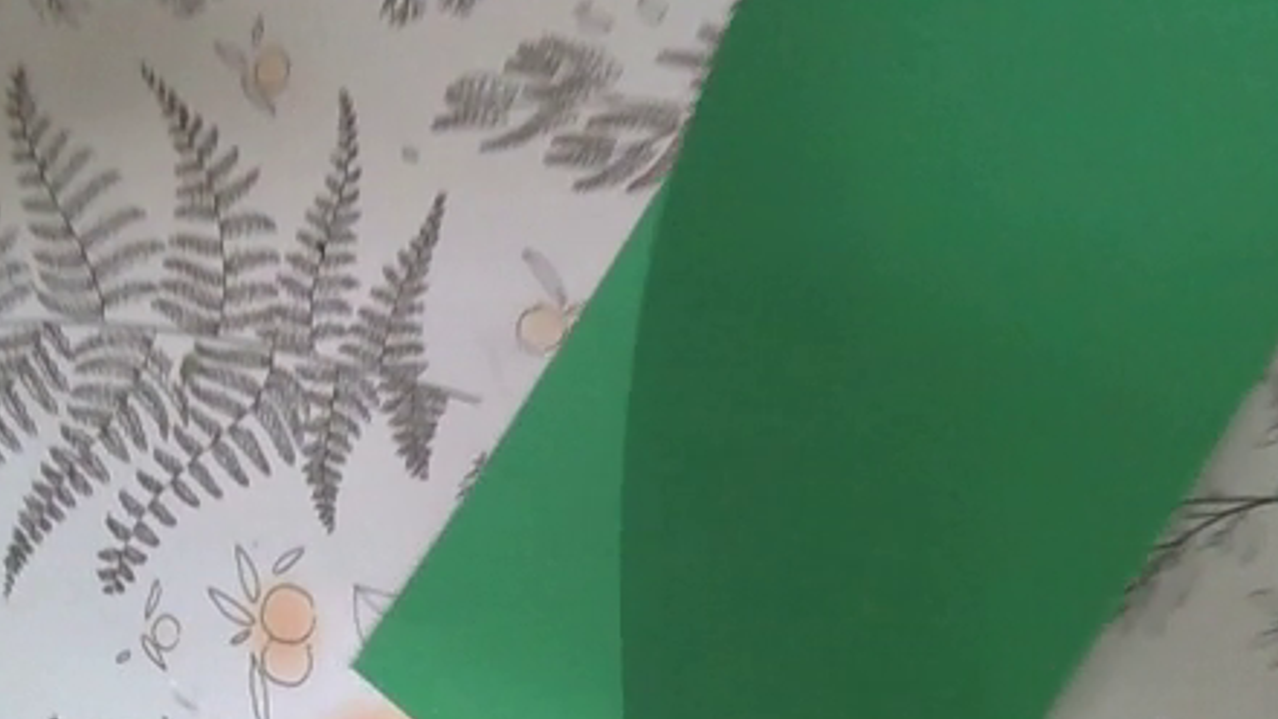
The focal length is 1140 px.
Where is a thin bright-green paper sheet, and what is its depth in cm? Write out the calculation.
Position in the image: (1093, 33)
Edges: (697, 118), (1213, 440)
Span in pixels = sqrt((1213 - 697)**2 + (440 - 118)**2) = 608 px
Actual span ~ 9.3 cm
Distance from the camera = focal length * actual span / span in pixels = 1140 * 9.3 / 608 = 17.4 cm
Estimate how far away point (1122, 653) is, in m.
0.17
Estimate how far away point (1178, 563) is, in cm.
16.7
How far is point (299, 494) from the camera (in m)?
0.20
